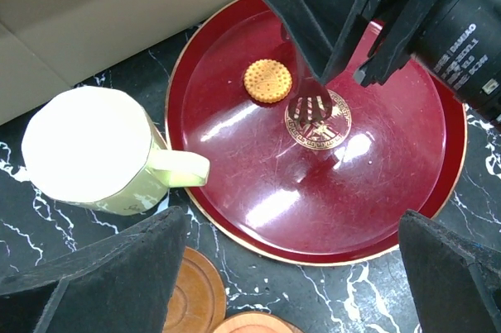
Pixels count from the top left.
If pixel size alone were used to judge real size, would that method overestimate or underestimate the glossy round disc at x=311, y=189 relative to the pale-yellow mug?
underestimate
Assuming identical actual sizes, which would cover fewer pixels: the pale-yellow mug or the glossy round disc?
the glossy round disc
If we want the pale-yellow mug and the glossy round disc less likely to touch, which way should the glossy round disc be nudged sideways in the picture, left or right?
right
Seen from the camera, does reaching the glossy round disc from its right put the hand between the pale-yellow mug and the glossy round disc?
no
